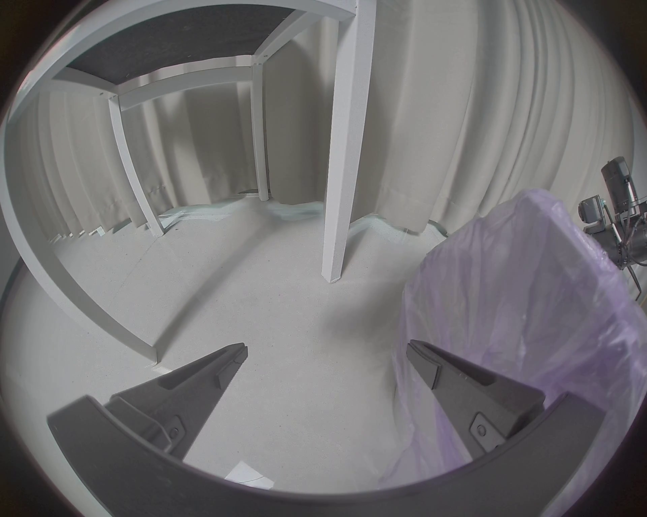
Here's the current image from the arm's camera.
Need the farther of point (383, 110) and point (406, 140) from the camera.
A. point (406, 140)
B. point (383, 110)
A
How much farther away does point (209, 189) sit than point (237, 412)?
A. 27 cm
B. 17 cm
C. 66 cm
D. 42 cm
A
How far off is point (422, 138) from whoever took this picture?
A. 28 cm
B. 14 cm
A
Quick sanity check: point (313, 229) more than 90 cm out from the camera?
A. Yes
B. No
B
